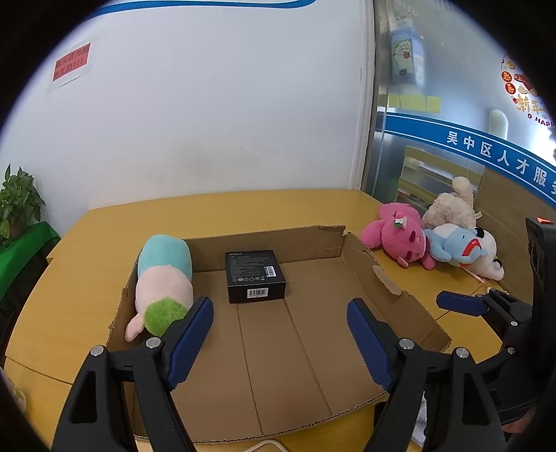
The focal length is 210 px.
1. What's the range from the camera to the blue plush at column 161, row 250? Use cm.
29.1 cm
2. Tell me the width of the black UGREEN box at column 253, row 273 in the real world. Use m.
0.097 m
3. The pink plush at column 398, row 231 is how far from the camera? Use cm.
46.7 cm
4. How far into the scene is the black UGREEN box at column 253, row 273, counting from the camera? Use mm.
365 mm
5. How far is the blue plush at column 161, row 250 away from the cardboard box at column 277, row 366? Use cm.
24.1 cm
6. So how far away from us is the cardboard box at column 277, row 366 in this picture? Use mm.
261 mm
